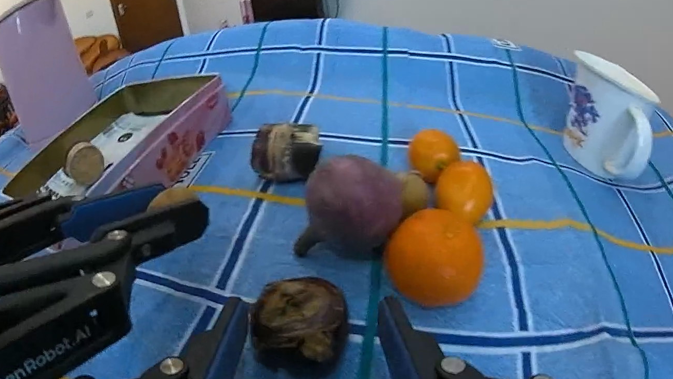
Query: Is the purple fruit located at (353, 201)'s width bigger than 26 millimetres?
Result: Yes
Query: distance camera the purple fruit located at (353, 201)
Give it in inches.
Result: The purple fruit located at (353, 201) sits about 5.5 inches away.
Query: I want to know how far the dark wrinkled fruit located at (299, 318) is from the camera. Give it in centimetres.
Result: It's roughly 11.0 centimetres from the lens.
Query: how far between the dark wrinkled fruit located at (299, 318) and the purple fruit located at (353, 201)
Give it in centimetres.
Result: About 5.8 centimetres, straight-line.
